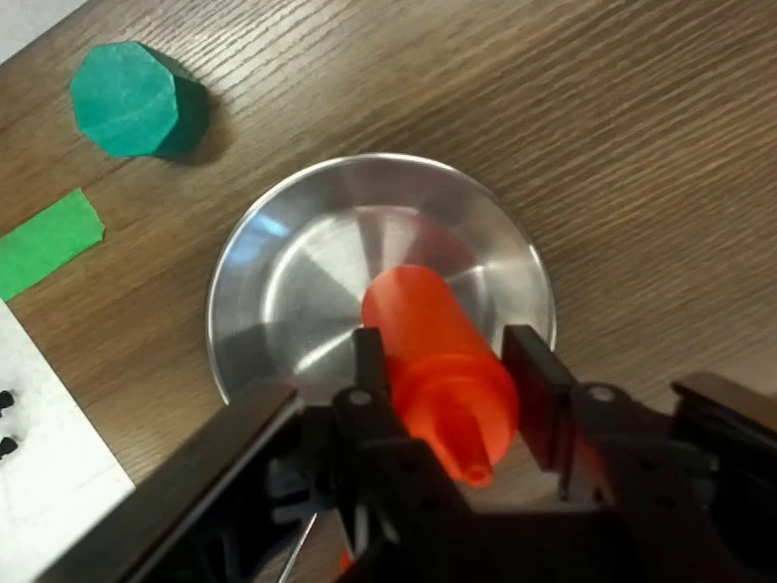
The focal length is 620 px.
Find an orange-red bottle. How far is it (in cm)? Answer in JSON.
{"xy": [436, 362], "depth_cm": 14.5}
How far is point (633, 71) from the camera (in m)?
0.247
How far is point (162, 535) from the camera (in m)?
0.087
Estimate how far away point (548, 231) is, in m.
0.264
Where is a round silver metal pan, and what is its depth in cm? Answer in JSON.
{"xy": [306, 285], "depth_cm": 27.0}
